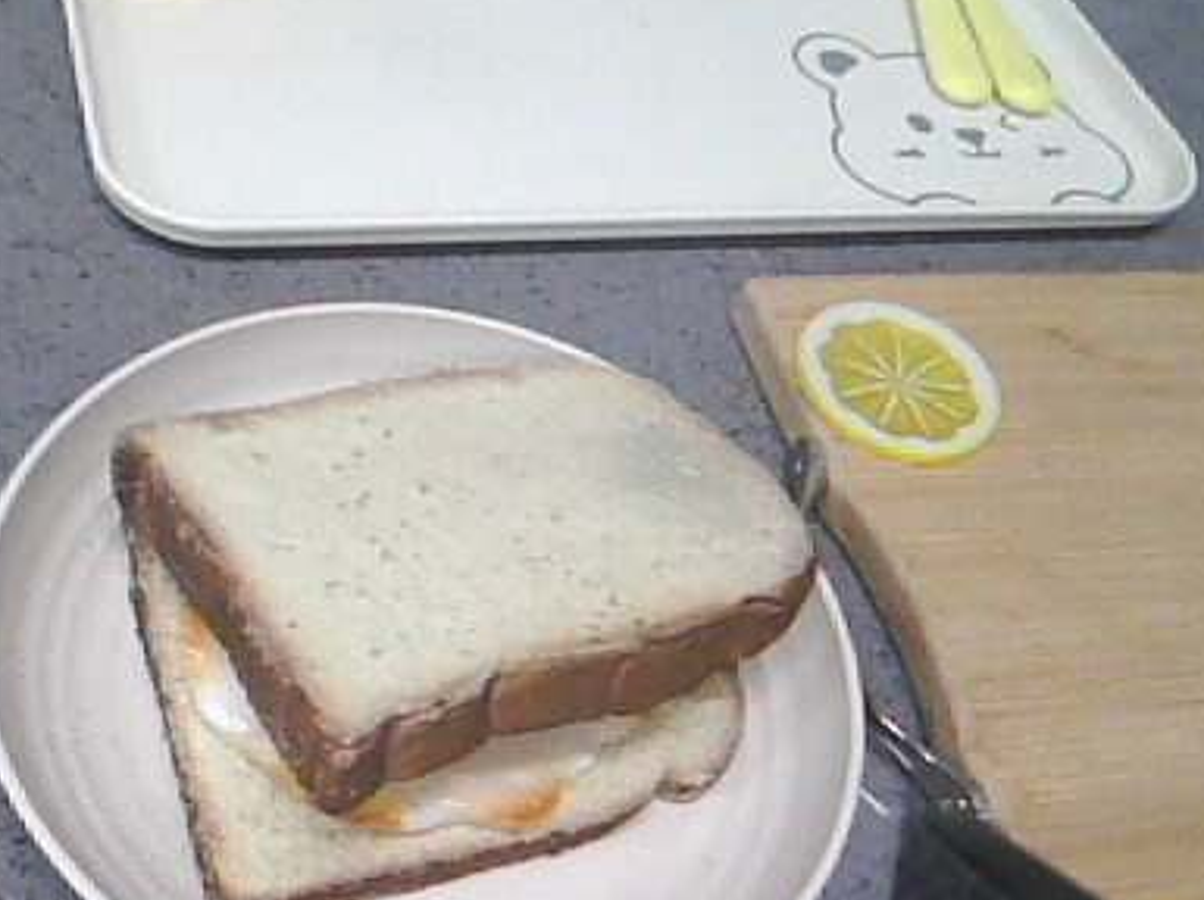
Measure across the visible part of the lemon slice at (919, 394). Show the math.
Real size: about 6.0 cm
Opposite edges: (799, 334), (992, 431)
Size in the image = sqrt((992 - 799)^2 + (431 - 334)^2) = 216 px
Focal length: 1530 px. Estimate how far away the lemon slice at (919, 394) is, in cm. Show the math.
Depth = focal length * real size / size in the image = 1530 * 6.0 / 216 = 42.5 cm
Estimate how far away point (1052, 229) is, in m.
0.517
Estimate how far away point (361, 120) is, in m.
0.482
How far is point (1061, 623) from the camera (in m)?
0.391
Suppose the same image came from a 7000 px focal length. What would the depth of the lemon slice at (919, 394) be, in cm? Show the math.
Depth = focal length * real size / size in the image = 7000 * 6.0 / 216 = 194.4 cm
